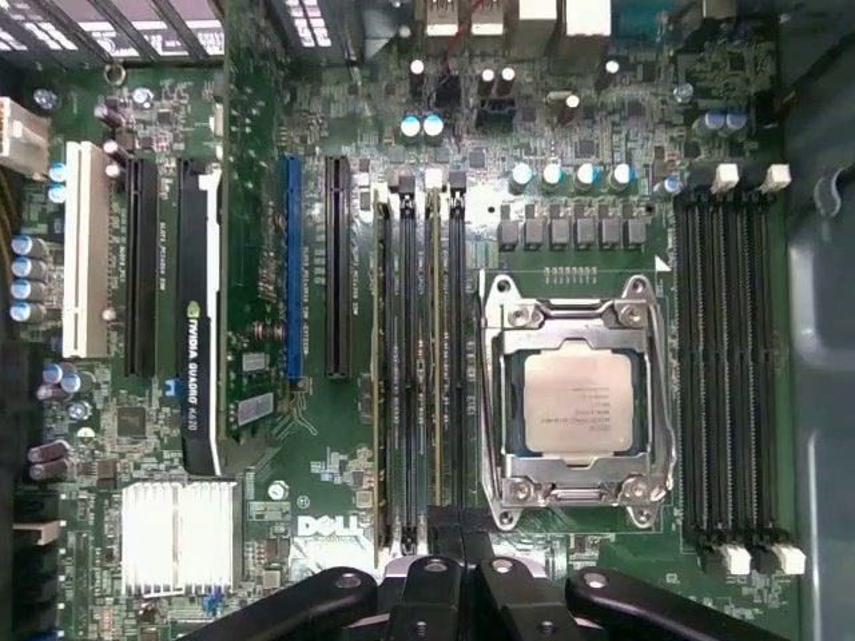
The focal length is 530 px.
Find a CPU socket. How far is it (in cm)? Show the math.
Position in the image: (575, 419)
Opposite edges: (575, 300), (577, 505)
Size in the image = sqrt((577 - 575)^2 + (505 - 300)^2) = 205 px
True size ≈ 8.3 cm
Depth = focal length * true size / size in the image = 530 * 8.3 / 205 = 21.5 cm
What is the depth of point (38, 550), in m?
0.210
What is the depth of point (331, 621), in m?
0.098
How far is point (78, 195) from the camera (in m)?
0.208
